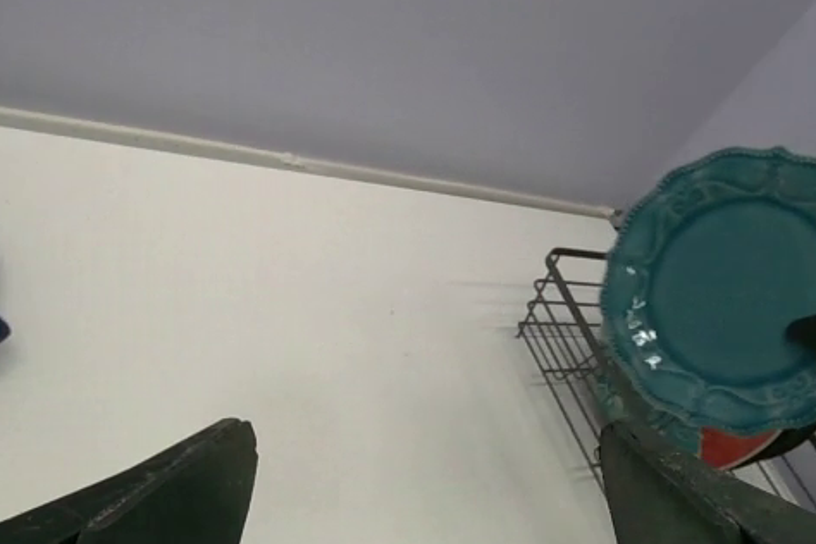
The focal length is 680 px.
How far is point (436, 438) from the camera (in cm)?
58.2
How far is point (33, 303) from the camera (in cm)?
47.3
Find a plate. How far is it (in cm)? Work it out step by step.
Pixel: (749, 240)
Edge pixels: (686, 422), (808, 157)
Span in pixels = √((808 - 686)² + (422 - 157)²) = 292 px
True span ≈ 20.6 cm
Distance = focal length · true span / span in pixels = 680 · 20.6 / 292 = 48.0 cm
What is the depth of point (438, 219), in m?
0.789
